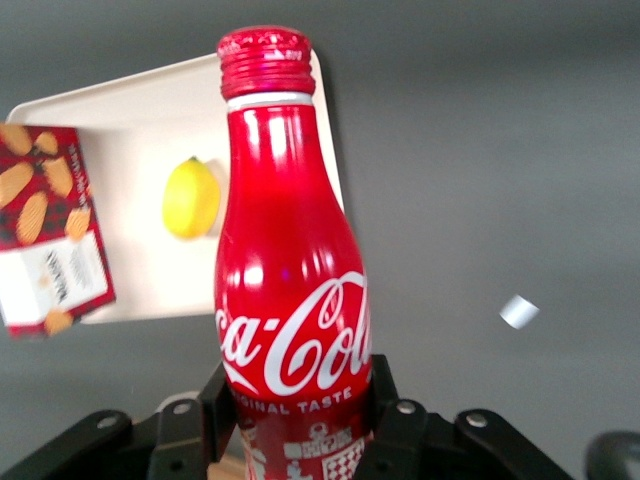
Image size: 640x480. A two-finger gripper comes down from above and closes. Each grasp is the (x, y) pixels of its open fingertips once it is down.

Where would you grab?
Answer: [[161, 184], [232, 208]]

